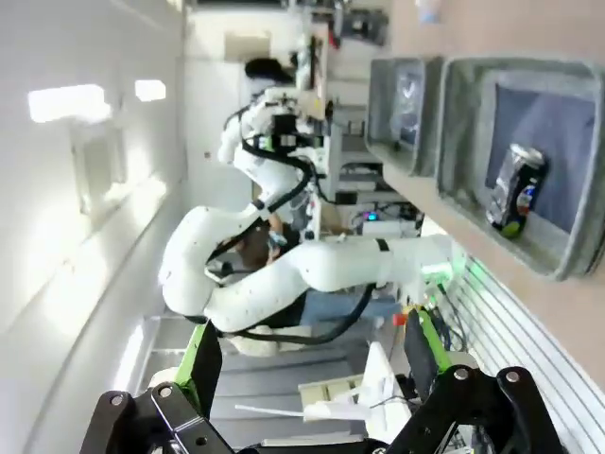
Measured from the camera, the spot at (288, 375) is 320.9 centimetres away.
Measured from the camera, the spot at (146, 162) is 370.2 centimetres away.
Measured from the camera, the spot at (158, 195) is 413.6 centimetres away.
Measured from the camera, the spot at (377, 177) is 245.6 centimetres away.
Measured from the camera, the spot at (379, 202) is 251.1 centimetres away.
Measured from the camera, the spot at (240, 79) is 512.5 centimetres away.
